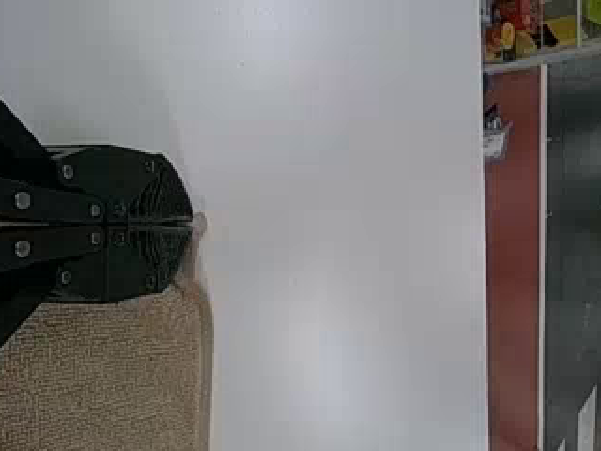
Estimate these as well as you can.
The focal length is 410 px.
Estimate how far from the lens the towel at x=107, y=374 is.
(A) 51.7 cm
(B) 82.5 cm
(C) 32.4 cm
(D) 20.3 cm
(D) 20.3 cm

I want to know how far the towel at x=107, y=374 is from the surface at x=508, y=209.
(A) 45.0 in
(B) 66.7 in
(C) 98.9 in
(C) 98.9 in

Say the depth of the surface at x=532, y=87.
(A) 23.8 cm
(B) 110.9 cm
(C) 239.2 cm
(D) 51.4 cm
(C) 239.2 cm

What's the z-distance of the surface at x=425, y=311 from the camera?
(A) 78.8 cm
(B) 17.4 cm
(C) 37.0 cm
(C) 37.0 cm

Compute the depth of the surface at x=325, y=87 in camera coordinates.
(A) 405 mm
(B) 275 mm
(B) 275 mm

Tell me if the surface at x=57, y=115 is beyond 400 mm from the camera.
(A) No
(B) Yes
(A) No

